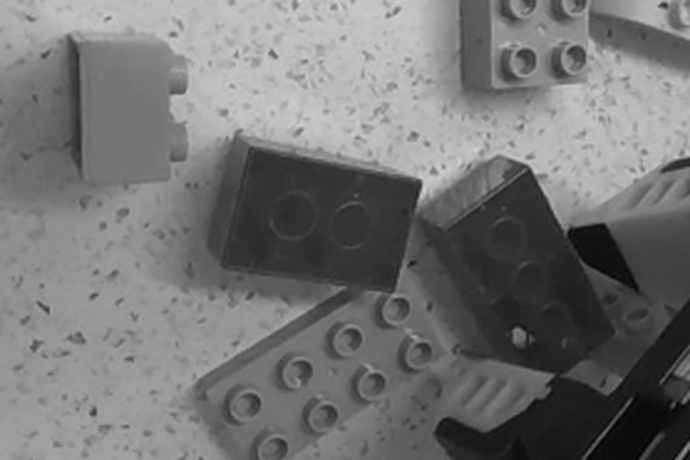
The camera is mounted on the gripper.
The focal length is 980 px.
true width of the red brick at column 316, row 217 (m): 0.032
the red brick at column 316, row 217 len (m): 0.051
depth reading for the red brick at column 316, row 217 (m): 0.249
